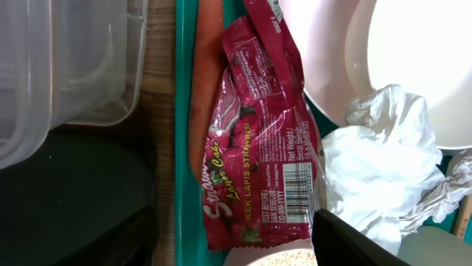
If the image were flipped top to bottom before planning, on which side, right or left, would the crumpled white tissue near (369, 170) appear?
right
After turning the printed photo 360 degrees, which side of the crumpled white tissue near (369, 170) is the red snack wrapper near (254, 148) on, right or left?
left
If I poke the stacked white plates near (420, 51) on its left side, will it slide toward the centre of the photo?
no
